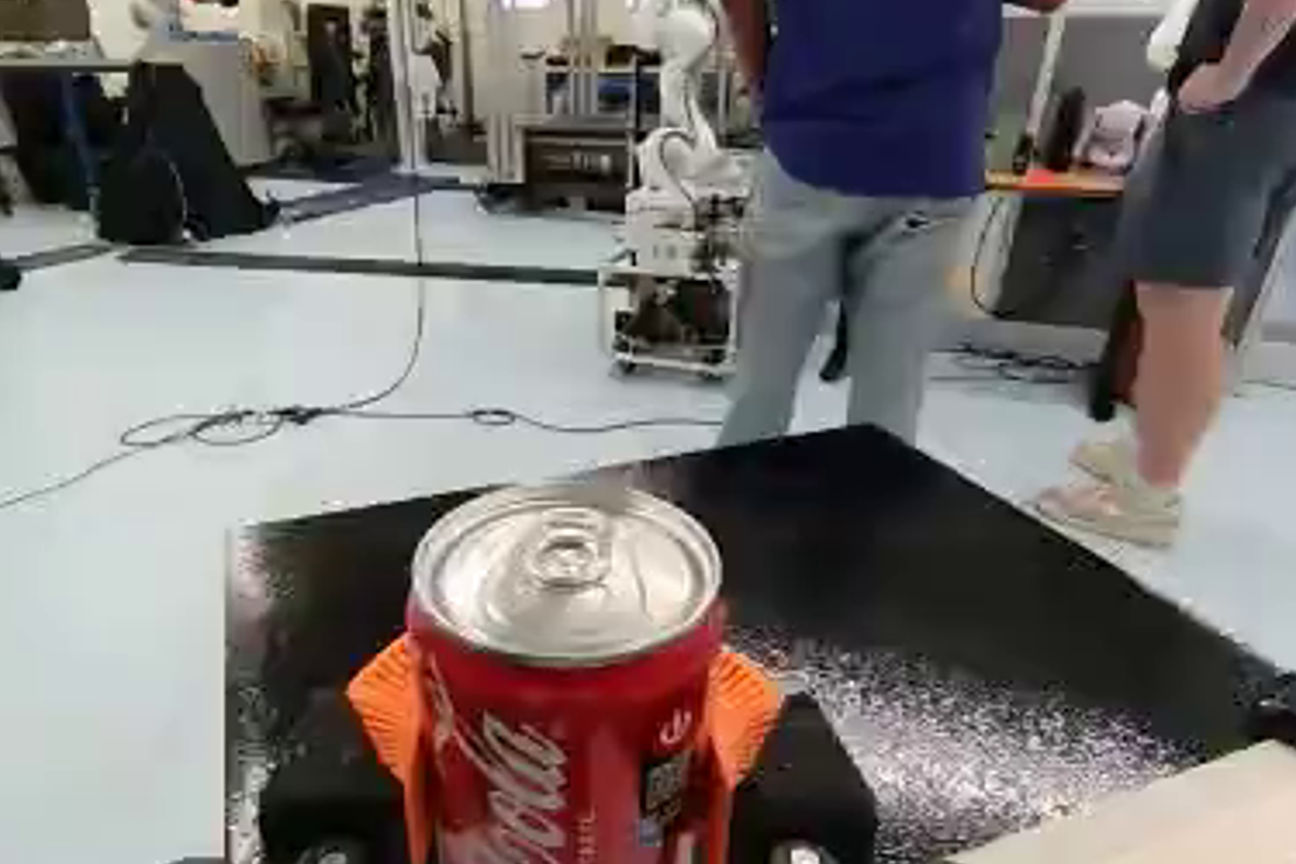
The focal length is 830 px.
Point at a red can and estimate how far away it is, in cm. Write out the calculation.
Position in the image: (533, 848)
Edges: (426, 751), (699, 751)
Span in pixels = 699 - 426 = 273 px
Real span ≈ 4.9 cm
Distance from the camera = focal length × real span / span in pixels = 830 × 4.9 / 273 = 14.9 cm
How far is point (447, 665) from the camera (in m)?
0.139
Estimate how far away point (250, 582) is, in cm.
46.5
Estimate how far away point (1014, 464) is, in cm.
243.0
